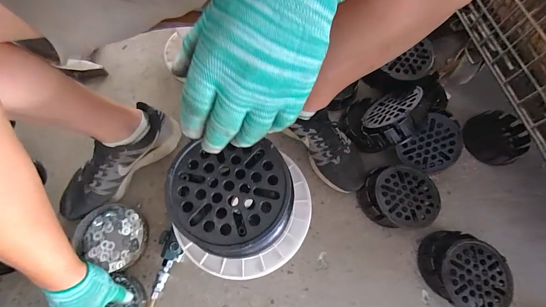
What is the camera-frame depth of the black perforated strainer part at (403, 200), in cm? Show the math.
Edge pixels: (356, 197), (440, 198)
True size across the line of sight: about 18.4 cm
Apparent size = sqrt((440 - 356)^2 + (198 - 197)^2) = 84 px
Focal length: about 280 px
Depth = focal length * true size / apparent size = 280 * 18.4 / 84 = 61.3 cm
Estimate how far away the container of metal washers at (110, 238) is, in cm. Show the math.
Edge pixels: (71, 238), (148, 238)
True size across the line of sight: about 15.9 cm
Apparent size = 148 - 71 = 77 px
Depth = focal length * true size / apparent size = 280 * 15.9 / 77 = 57.8 cm
